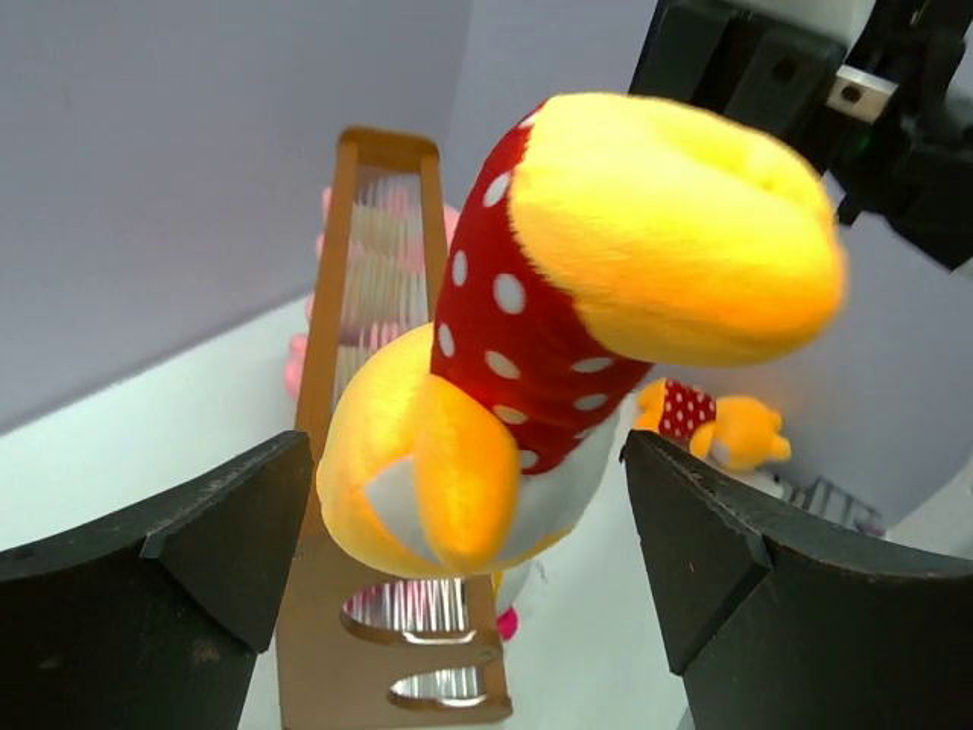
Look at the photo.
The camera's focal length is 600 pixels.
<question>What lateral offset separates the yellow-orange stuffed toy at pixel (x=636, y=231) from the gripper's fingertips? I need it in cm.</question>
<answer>3.1 centimeters right.</answer>
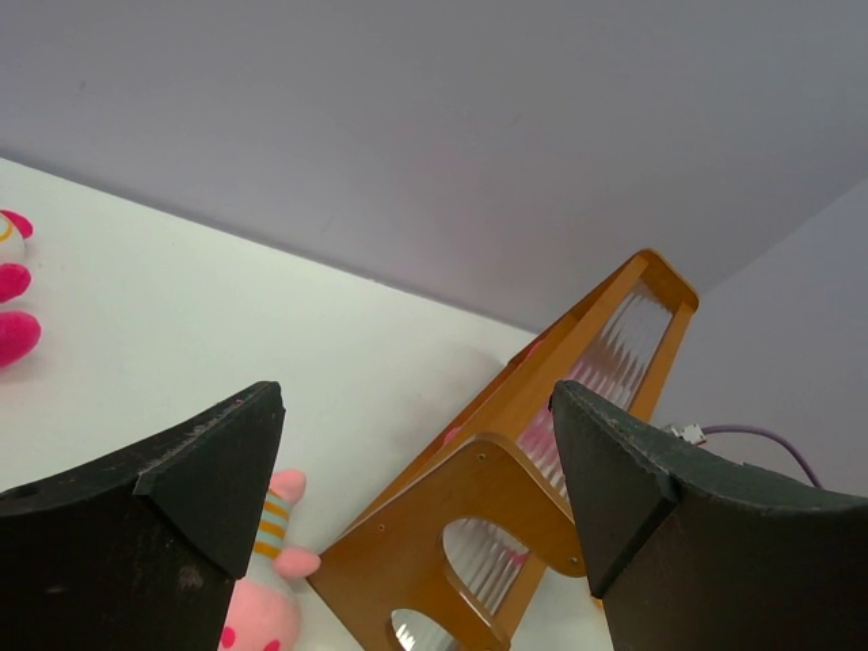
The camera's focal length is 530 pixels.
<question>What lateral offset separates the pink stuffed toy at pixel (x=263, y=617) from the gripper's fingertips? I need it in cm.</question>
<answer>12.5 centimeters left.</answer>
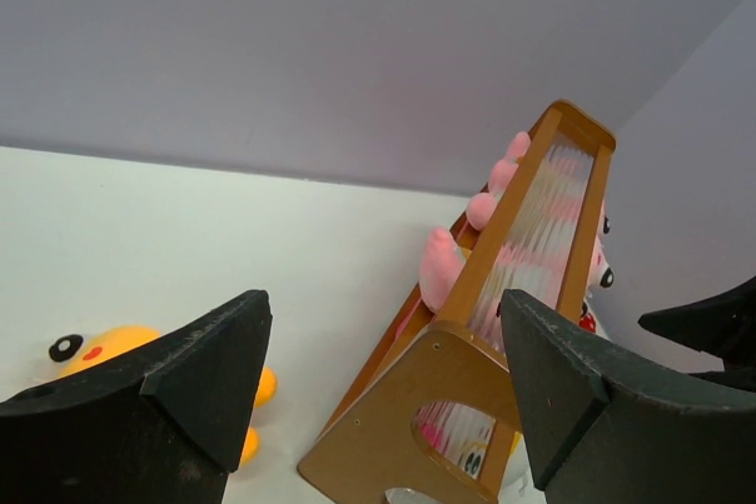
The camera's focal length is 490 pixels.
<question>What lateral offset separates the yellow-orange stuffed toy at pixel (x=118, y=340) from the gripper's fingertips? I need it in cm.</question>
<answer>24.6 centimeters left.</answer>
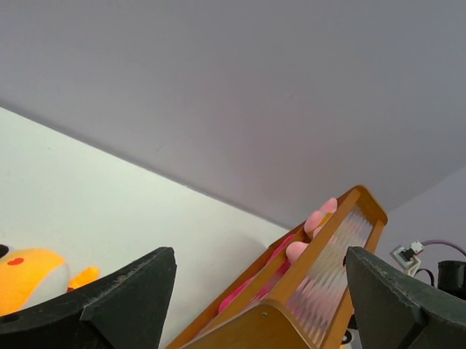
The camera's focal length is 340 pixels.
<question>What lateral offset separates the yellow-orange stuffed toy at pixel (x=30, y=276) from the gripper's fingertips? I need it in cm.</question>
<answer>27.8 centimeters left.</answer>
